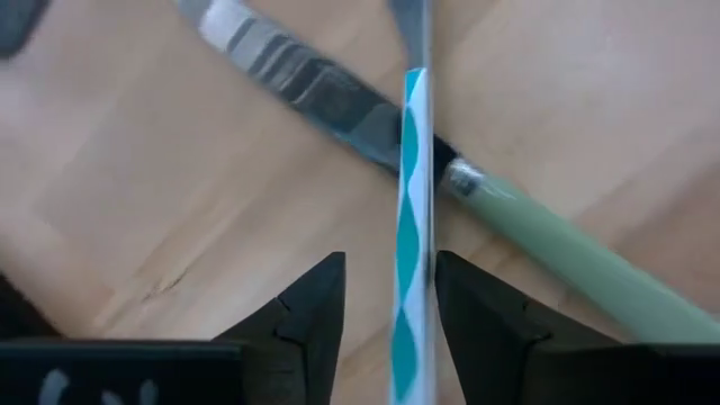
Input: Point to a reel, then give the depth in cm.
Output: I can't answer that: there isn't a reel in the photo.
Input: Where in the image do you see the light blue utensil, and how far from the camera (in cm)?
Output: (411,225), 10.4cm
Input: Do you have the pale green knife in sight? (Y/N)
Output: Y
